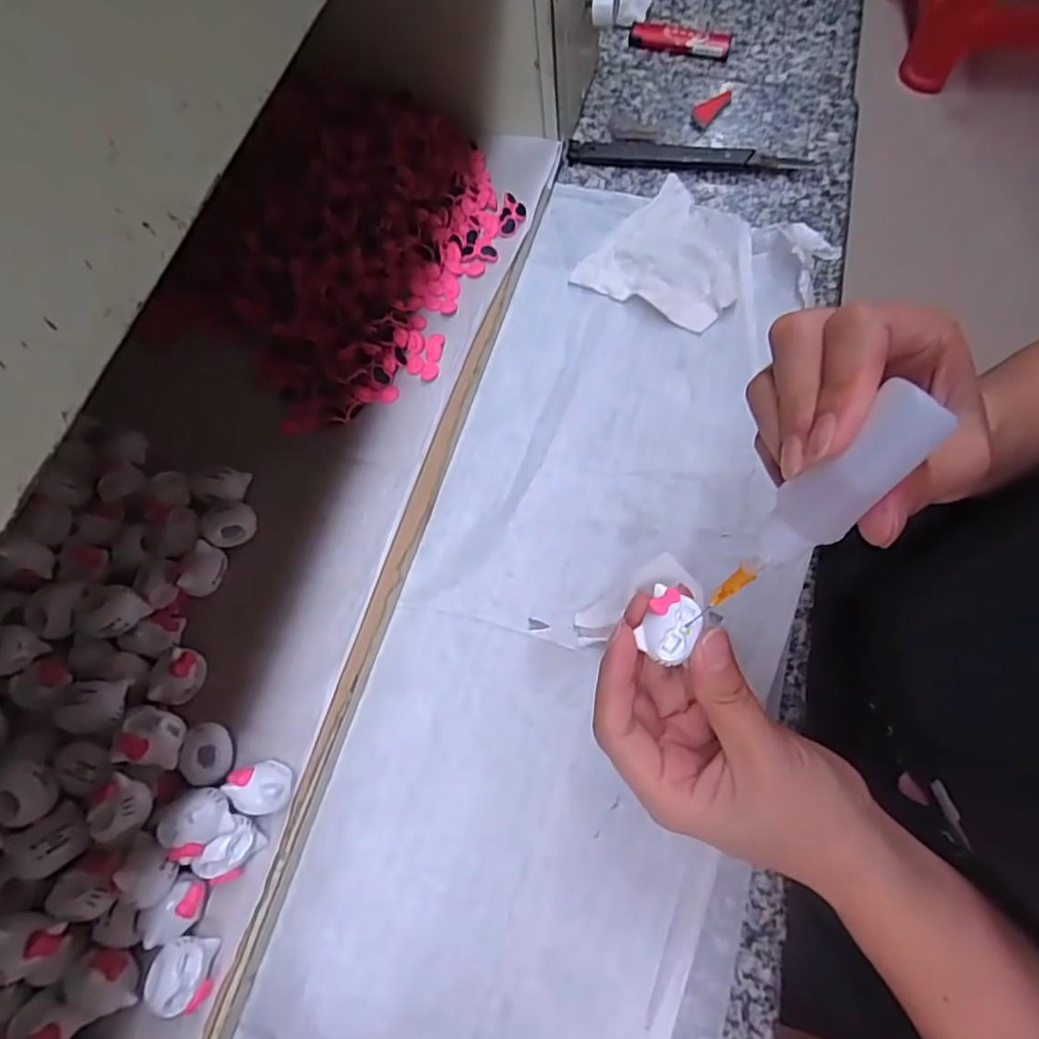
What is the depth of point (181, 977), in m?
0.238
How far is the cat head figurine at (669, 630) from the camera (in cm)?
22.0
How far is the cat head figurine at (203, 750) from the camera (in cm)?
27.6
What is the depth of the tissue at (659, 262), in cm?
38.6
